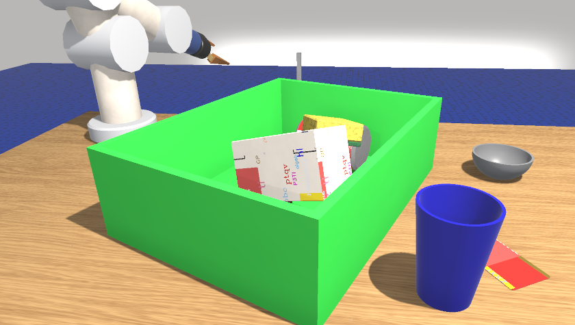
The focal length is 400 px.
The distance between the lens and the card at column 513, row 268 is 434 mm.
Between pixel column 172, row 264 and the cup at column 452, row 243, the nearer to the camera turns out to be the cup at column 452, row 243.
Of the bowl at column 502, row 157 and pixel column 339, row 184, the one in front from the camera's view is pixel column 339, row 184.
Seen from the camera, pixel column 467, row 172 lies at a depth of 649 mm.
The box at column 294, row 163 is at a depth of 433 mm.
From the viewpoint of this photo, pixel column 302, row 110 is 751 mm away.
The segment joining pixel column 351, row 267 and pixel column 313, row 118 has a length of 220 mm.
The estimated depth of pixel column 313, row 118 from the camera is 548 mm.
